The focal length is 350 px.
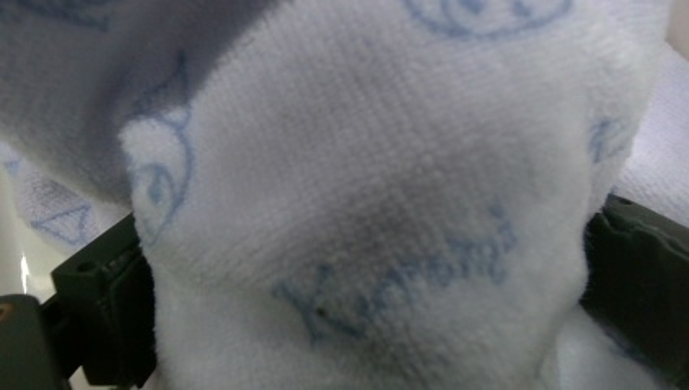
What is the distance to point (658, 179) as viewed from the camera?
0.275 ft

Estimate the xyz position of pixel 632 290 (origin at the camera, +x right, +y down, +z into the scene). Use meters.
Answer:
(0.058, 0.019, 0.070)

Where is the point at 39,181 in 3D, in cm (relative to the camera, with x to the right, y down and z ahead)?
(-7.4, -0.3, 8.6)

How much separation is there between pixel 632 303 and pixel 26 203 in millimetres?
142

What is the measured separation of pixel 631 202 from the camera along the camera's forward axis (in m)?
0.077

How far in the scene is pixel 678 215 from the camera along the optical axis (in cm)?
8.2

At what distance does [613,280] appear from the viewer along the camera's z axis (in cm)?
7.4

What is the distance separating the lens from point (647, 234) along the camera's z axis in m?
0.066

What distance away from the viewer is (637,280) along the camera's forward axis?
2.71 inches

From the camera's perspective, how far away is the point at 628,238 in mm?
70

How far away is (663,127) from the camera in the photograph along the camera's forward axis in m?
0.087

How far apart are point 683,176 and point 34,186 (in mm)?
162

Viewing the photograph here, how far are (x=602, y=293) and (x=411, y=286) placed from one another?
0.170 feet
